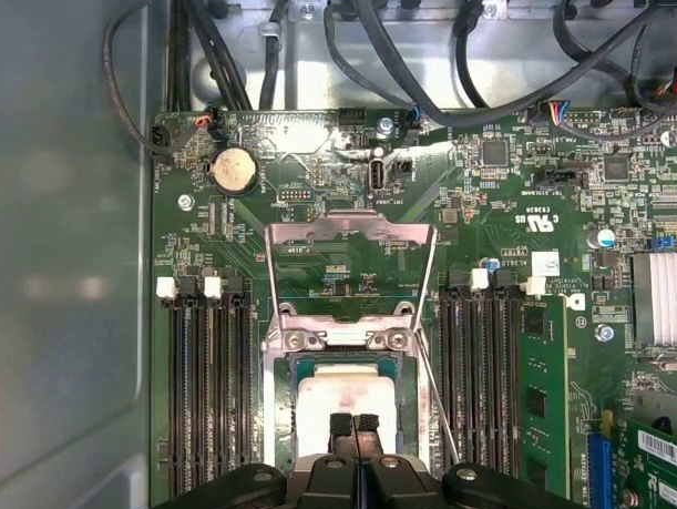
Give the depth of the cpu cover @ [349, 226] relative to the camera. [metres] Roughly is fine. 0.20
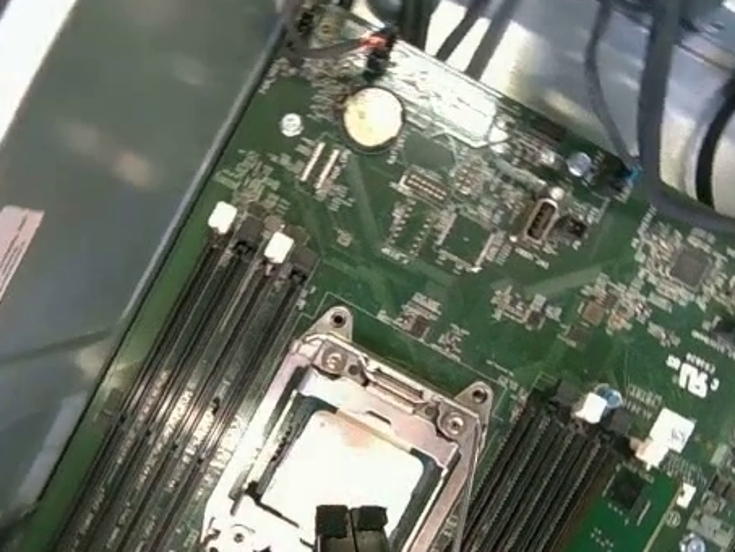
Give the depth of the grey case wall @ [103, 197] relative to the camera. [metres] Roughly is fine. 0.14
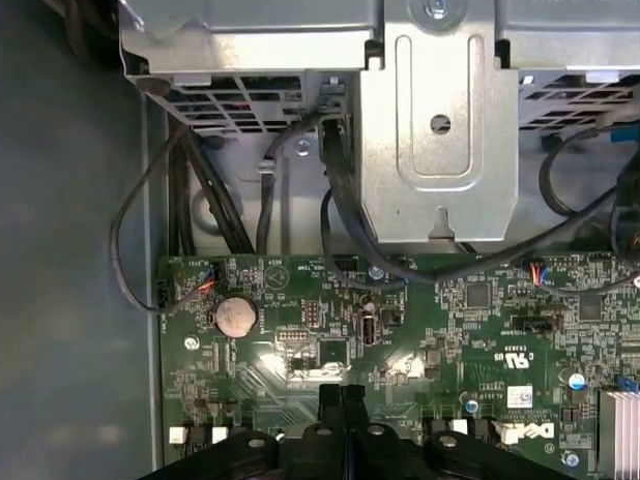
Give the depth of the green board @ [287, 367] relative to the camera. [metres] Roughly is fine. 0.21
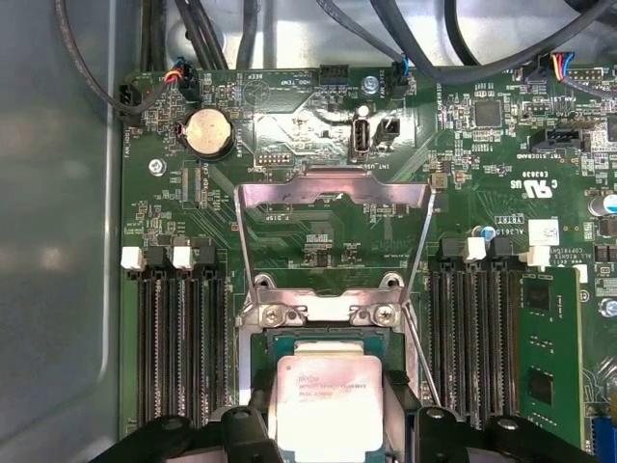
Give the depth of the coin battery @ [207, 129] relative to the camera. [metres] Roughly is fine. 0.16
